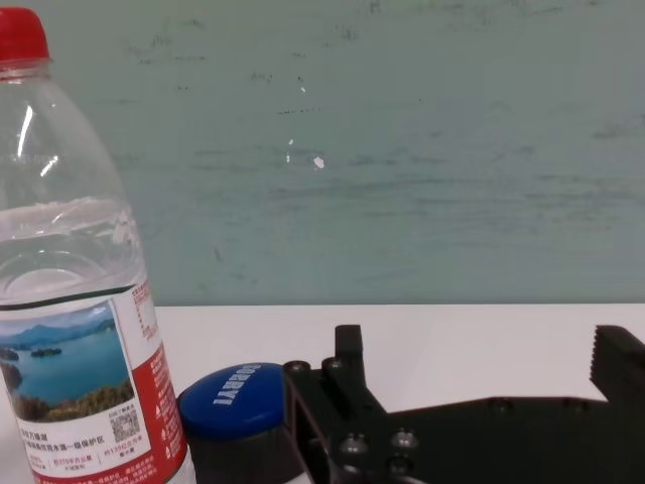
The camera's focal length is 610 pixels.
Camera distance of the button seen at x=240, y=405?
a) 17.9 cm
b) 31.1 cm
b
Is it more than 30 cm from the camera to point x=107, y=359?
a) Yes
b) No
b
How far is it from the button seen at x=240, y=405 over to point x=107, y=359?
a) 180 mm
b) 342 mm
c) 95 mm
c
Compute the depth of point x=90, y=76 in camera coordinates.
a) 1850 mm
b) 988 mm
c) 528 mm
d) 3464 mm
c
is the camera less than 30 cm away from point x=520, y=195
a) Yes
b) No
b
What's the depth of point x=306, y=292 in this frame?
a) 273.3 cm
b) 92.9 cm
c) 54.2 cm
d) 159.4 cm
c
